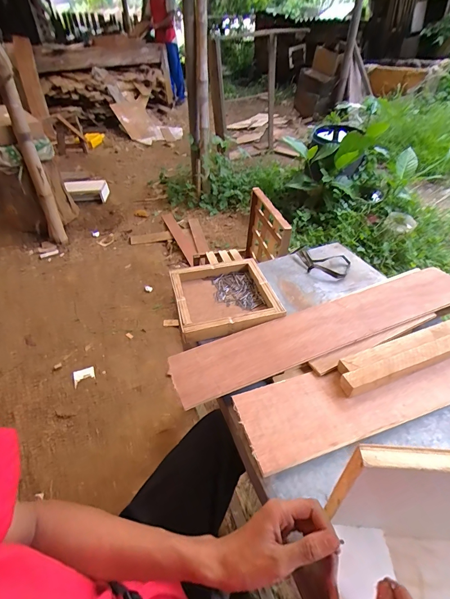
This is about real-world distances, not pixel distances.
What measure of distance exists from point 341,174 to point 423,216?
2.501 ft

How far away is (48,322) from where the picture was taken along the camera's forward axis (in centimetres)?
169.0

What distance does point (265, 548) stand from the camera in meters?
0.31

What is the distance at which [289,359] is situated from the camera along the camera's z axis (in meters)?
0.59

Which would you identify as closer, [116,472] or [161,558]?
[161,558]

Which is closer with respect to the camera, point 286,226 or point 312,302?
point 312,302

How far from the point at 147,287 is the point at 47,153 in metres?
1.19

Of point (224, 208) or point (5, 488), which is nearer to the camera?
point (5, 488)

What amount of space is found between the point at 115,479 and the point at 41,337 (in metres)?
0.92

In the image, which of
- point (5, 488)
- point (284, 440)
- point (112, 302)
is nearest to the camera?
point (5, 488)

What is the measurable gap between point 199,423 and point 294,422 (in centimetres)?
31.9

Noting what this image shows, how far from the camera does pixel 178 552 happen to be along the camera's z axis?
0.33 m

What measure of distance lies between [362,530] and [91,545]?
1.026ft

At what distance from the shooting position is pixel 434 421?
0.52 meters

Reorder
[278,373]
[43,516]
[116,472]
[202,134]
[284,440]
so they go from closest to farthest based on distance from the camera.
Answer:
[43,516], [284,440], [278,373], [116,472], [202,134]

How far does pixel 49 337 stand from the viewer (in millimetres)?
1650

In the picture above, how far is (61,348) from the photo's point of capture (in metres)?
1.53

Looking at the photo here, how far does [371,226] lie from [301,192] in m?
0.61

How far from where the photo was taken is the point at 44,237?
246.2 cm

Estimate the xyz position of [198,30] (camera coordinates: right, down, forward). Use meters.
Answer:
(-0.177, -1.782, 2.075)

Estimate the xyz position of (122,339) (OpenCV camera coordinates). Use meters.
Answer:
(-0.504, 0.198, 1.543)

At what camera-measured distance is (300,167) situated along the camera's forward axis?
259.9cm

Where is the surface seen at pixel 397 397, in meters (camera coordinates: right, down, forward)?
(0.295, 0.168, 0.538)
